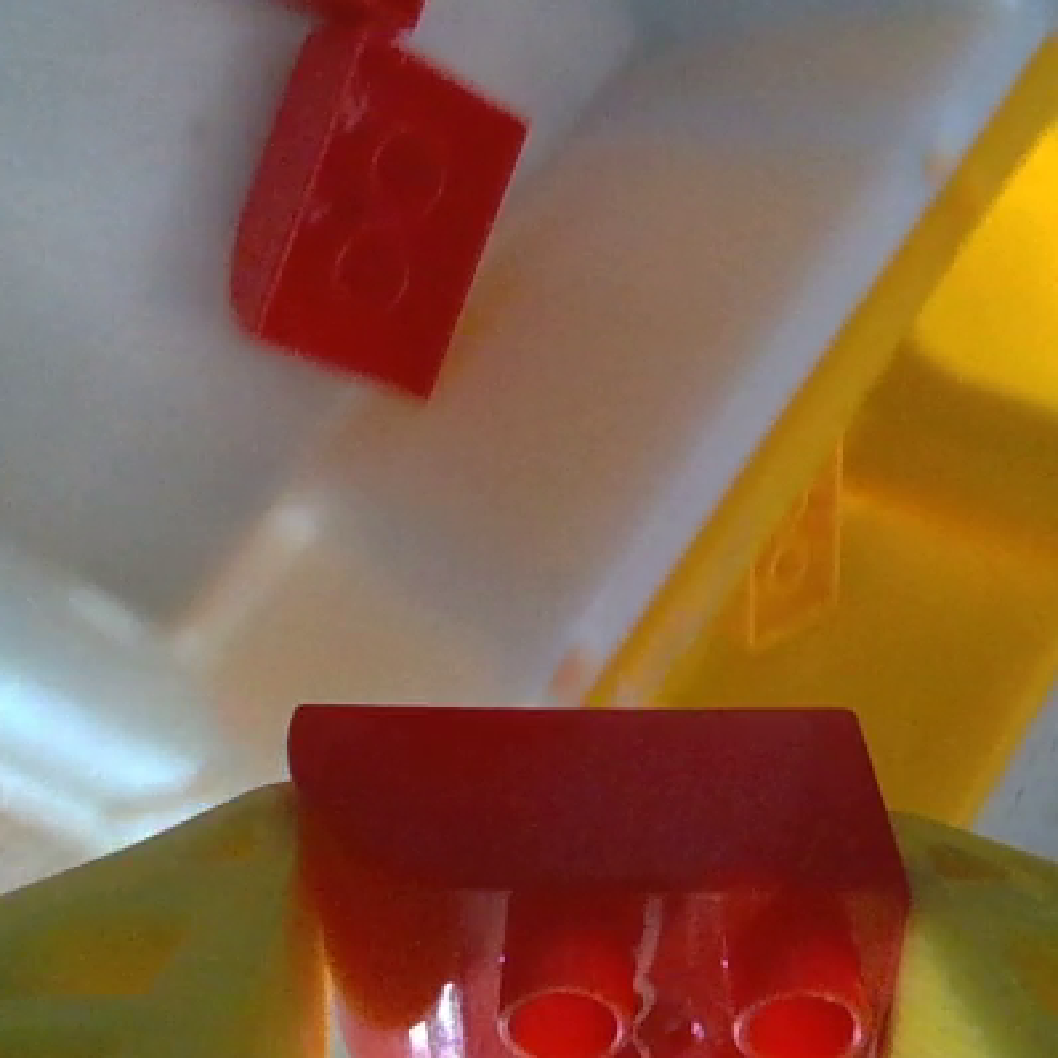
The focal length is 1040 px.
Going straight from the red lego at pixel <386, 166> to the white container at pixel <75, 530> covers 7.4 cm.
Measured from the camera, the red lego at pixel <386, 166> is 15.2 cm away.
The width across the red lego at pixel <386, 166> works out to 3.6 cm.
